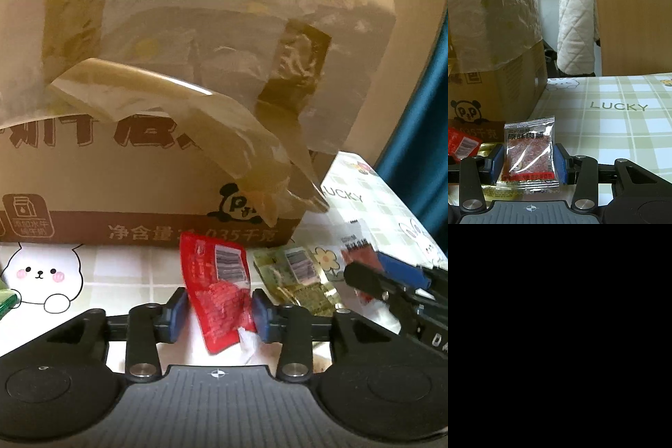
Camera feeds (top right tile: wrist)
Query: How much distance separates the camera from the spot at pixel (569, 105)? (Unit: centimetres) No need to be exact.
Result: 32 centimetres
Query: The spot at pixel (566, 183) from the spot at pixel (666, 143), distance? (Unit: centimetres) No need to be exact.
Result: 17 centimetres
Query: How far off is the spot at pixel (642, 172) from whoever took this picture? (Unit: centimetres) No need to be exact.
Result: 8 centimetres
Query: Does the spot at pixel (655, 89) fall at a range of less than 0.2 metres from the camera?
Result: no
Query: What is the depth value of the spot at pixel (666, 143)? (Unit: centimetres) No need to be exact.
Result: 21 centimetres
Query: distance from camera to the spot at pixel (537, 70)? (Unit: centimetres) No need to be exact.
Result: 34 centimetres
